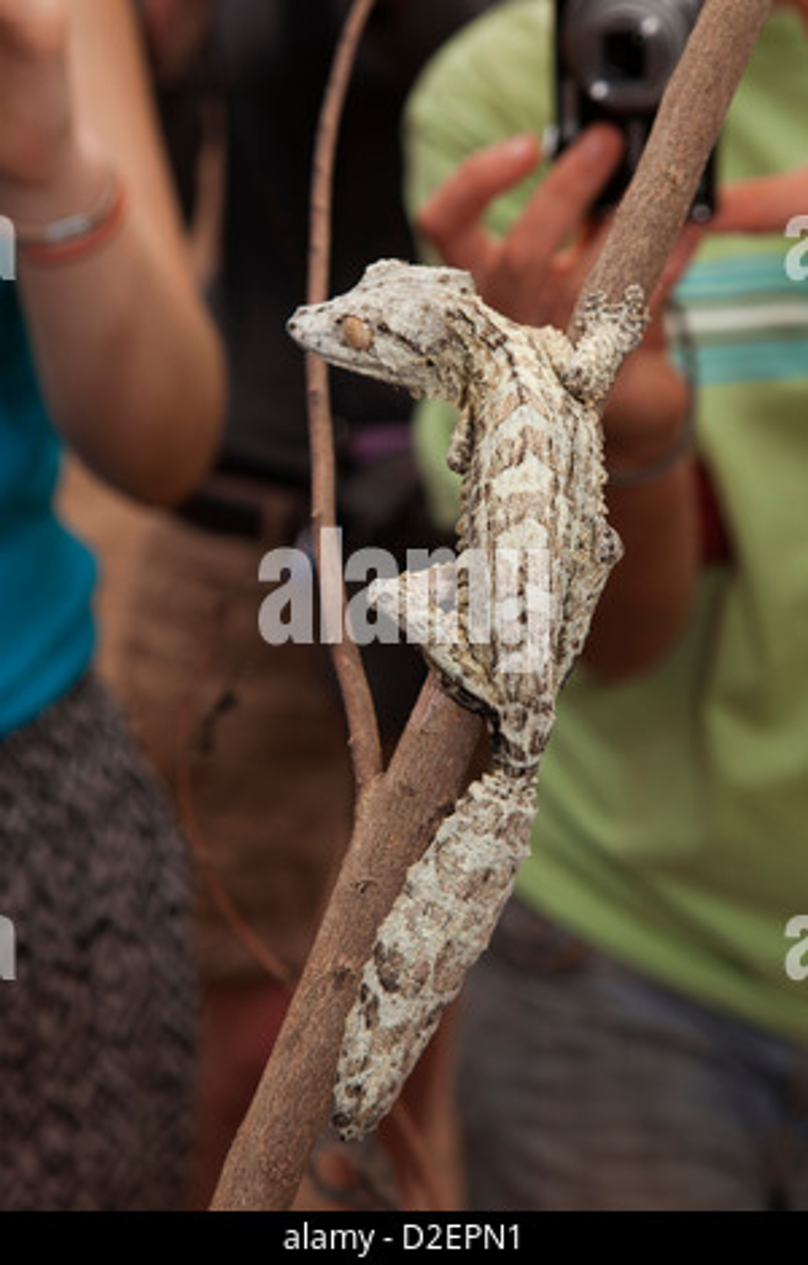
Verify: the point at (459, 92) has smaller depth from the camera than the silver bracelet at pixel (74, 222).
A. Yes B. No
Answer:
B. No
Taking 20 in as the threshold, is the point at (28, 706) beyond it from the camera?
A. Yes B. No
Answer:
A. Yes
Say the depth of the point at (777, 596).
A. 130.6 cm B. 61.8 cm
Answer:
A. 130.6 cm
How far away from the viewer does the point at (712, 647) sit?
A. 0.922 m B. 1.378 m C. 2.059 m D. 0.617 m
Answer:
B. 1.378 m
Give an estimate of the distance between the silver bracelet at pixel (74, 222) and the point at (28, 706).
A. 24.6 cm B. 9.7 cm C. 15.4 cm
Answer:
A. 24.6 cm
